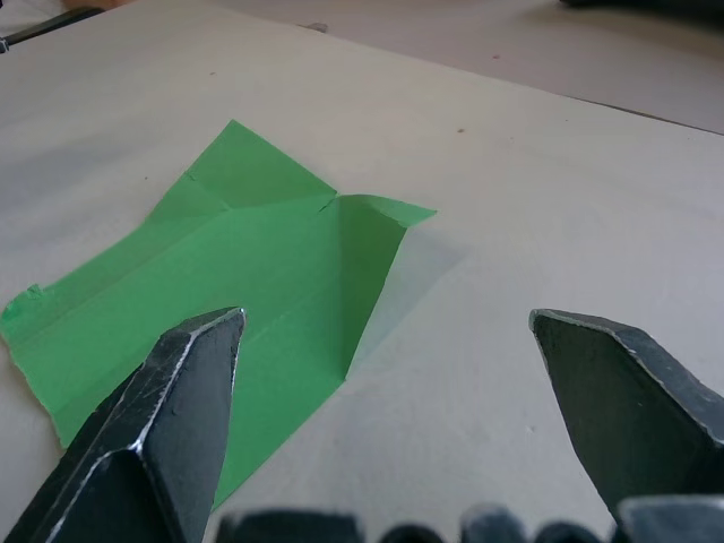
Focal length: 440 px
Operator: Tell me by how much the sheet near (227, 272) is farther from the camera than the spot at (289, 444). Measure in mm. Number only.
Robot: 60
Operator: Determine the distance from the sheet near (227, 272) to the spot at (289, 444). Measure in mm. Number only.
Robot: 85
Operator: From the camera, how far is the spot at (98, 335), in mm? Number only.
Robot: 172
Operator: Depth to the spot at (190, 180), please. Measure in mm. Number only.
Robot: 233
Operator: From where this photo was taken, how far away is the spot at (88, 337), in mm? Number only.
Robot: 171
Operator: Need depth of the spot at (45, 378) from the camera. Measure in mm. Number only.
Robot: 160
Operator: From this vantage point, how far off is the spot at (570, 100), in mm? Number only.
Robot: 212
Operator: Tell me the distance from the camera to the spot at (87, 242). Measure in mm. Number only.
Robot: 216
